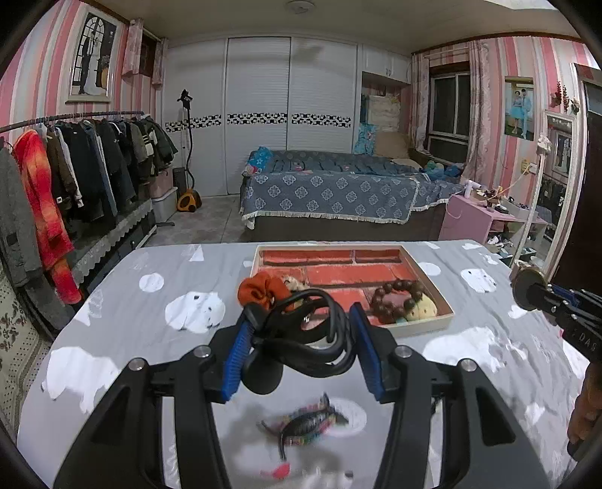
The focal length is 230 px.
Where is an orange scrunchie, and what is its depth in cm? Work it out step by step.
Pixel: (262, 290)
Edges: (240, 305), (281, 278)
Apparent size = sqrt((281 - 240)**2 + (305 - 278)**2) = 49 px
Actual size ~ 6.9 cm
Distance = focal length * actual size / apparent size = 230 * 6.9 / 49 = 32.4 cm
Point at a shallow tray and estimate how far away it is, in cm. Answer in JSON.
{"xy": [421, 326], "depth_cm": 30.4}
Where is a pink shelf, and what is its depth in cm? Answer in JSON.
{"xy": [474, 222], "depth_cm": 144.2}
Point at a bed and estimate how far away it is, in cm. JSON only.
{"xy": [331, 196], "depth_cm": 155.3}
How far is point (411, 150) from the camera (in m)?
3.15
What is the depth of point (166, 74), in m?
2.29
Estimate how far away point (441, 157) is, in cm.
280.2
